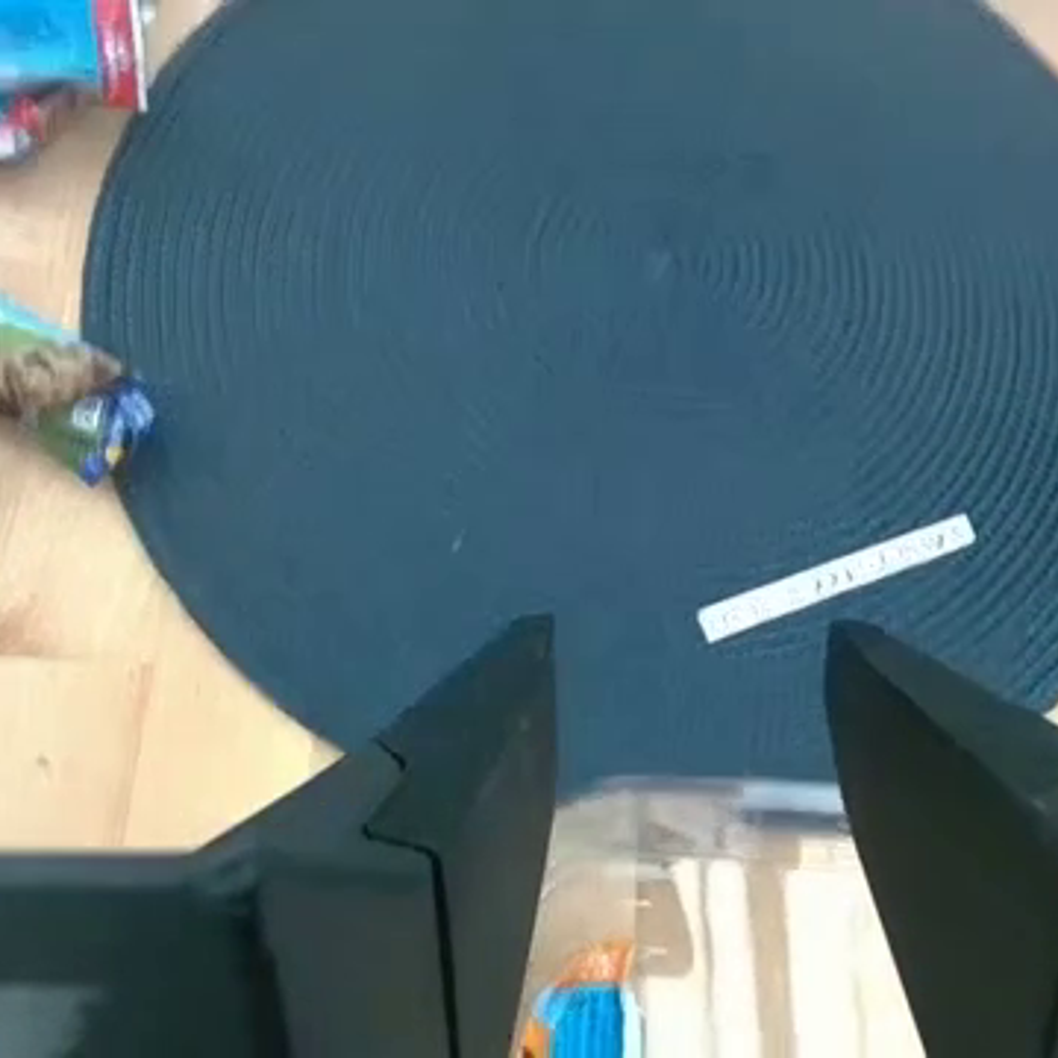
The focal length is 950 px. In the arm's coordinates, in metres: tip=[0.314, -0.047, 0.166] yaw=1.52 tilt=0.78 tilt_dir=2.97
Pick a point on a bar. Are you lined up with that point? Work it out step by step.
Bar: pixel (580, 1012)
Spot straight below the gripper: (568, 836)
Gap right in the picture ≈ 0.002 m
Gap up in the picture ≈ -0.043 m
Picture right, in the arm's axes = (cos(yaw), sin(yaw)) = (cos(1.52), sin(1.52)) = (0.051, 0.999)
Picture up, in the arm's axes = (-sin(yaw), cos(yaw)) = (-0.999, 0.051)
Move = gap right × picture right + gap up × picture up = 0.002 × (0.051, 0.999) + (-0.043) × (-0.999, 0.051) = (0.043, 0.000) m
Target = tip + move = (0.314, -0.047) + (0.043, 0.000) = (0.357, -0.047) m
Length of the move = √(0.043² + 0.000²) = 0.043 m
Lined up (within 0.02 m)? 0.043 ≥ 0.02, so no
